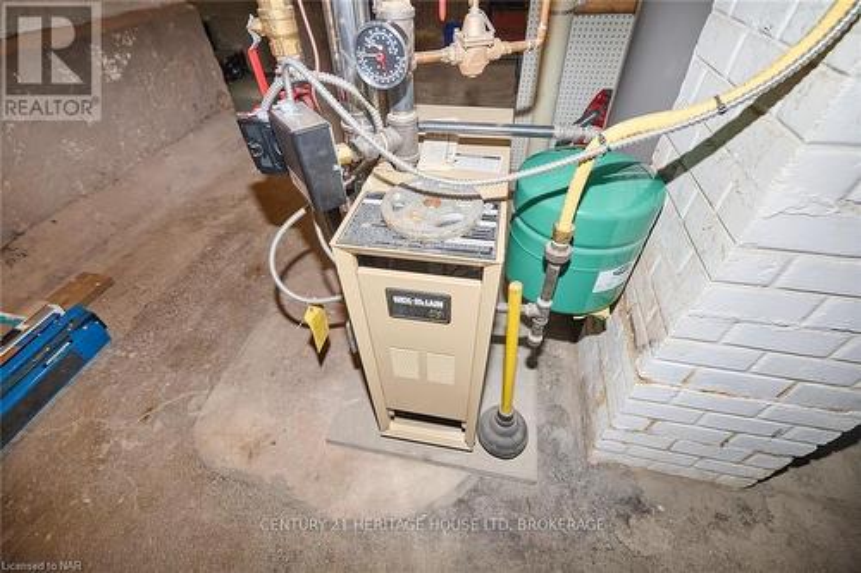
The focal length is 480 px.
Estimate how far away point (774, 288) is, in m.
0.649
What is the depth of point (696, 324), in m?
0.723
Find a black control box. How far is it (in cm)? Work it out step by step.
Pixel: (309, 154)
Edges: (284, 102), (333, 209)
Size in the image = sqrt((333 - 284)**2 + (209 - 102)**2) = 118 px
Real size ~ 16.0 cm
Distance = focal length * real size / size in the image = 480 * 16.0 / 118 = 65.1 cm
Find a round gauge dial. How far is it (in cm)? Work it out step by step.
Pixel: (381, 55)
Edges: (374, 21), (388, 88)
Size in the image = sqrt((388 - 374)**2 + (88 - 21)**2) = 68 px
Real size ~ 9.6 cm
Distance = focal length * real size / size in the image = 480 * 9.6 / 68 = 67.8 cm
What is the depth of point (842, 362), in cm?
69.2
